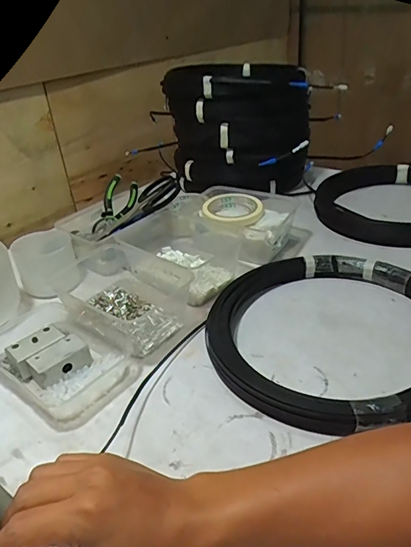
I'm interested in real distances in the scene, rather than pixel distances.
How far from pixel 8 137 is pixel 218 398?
2.231 ft

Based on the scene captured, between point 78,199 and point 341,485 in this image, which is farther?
point 78,199

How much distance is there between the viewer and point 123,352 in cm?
52.7

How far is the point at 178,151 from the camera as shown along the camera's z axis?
902 millimetres

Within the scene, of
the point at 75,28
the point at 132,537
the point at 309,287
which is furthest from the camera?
the point at 75,28

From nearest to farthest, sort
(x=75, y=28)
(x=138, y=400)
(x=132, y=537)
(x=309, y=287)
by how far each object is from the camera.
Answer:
1. (x=132, y=537)
2. (x=138, y=400)
3. (x=309, y=287)
4. (x=75, y=28)

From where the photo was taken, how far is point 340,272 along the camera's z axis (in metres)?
0.610

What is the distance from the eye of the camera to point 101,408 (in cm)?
46.6

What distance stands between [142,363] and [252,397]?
0.146 metres

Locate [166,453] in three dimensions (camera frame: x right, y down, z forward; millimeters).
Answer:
(-37, 170, 409)

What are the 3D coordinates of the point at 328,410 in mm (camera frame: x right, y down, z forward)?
(113, 126, 398)

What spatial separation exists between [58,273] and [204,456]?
380 millimetres

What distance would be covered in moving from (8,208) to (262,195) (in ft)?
1.732

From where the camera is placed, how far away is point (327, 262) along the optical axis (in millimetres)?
609

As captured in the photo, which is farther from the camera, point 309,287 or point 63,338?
point 309,287

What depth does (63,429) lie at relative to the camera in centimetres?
44.4

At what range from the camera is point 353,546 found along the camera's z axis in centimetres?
28.6

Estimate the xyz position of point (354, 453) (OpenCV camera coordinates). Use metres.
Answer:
(0.107, 0.129, 0.311)

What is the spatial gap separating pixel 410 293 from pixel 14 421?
0.493 metres

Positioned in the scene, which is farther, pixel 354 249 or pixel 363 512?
pixel 354 249

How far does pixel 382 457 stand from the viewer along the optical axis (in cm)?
30.2

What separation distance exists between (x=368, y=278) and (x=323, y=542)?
38.6cm

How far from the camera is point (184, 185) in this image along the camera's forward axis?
903mm
